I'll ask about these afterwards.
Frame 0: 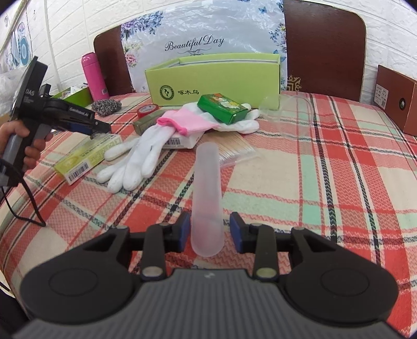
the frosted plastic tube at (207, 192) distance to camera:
155 mm
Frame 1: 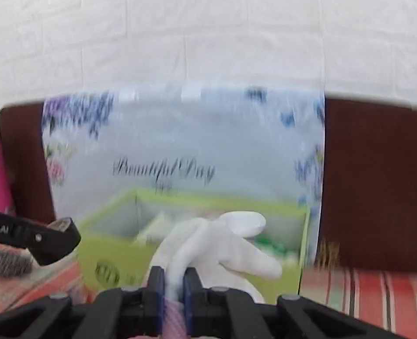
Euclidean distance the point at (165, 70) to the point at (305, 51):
212 mm
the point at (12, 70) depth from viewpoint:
584 mm
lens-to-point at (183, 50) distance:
470 mm
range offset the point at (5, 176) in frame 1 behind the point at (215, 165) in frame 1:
119 mm
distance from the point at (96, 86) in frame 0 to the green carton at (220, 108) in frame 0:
547 mm
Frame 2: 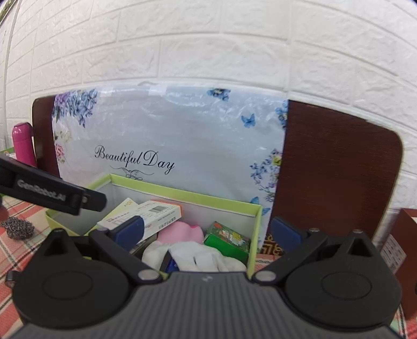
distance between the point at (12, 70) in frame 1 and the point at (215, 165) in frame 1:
488 mm
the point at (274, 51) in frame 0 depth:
389 mm
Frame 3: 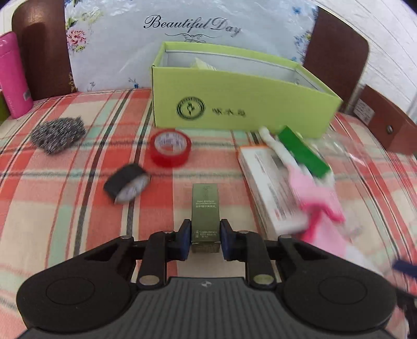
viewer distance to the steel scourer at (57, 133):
178 mm
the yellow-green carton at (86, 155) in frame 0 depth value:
257 mm
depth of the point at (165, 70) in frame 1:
487 mm
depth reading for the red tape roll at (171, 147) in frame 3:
207 mm
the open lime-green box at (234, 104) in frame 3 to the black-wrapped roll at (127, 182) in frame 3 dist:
160 mm
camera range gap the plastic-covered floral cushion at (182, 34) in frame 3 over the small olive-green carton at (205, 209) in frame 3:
129 mm
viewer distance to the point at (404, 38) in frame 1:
367 mm
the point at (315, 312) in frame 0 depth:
34 mm
